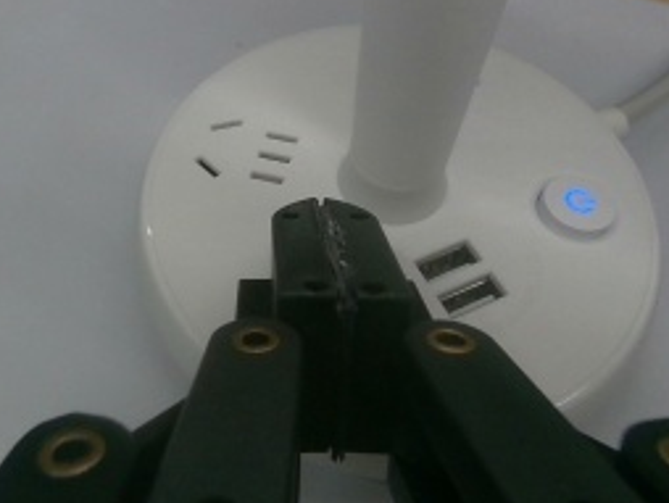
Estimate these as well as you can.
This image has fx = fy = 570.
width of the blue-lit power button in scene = 16 millimeters
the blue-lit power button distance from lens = 123 millimeters
